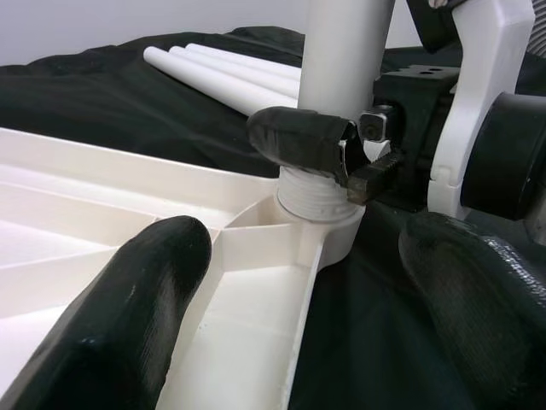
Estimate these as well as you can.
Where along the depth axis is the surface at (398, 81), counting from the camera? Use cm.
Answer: 13.3 centimeters
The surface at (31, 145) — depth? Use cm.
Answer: 26.1 centimeters
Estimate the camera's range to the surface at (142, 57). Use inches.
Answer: 22.6 inches
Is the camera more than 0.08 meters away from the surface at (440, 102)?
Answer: Yes
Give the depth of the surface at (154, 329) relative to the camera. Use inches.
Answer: 2.5 inches
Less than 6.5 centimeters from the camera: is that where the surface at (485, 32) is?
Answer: No
